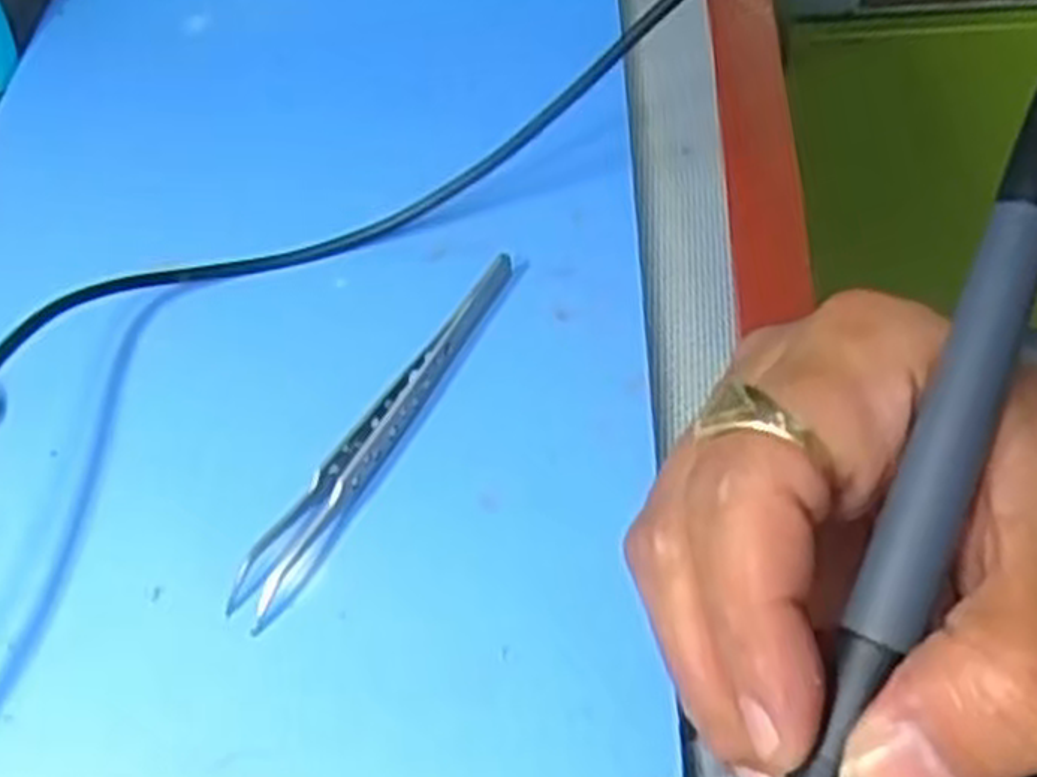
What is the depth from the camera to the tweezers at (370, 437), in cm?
28.7
